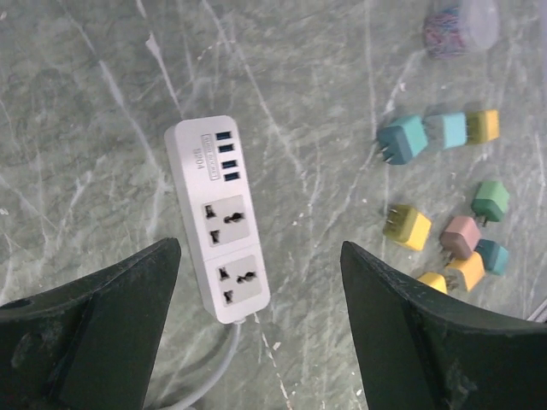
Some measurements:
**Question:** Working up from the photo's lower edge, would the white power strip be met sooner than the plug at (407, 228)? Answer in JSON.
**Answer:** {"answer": "no"}

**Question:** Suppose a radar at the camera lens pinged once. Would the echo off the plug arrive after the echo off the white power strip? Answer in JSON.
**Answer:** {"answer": "yes"}

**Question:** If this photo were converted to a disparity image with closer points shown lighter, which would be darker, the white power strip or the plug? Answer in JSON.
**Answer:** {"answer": "the plug"}

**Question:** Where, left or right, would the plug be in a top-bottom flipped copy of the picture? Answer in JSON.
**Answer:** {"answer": "right"}

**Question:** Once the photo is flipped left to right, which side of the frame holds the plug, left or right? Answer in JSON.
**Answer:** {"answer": "left"}

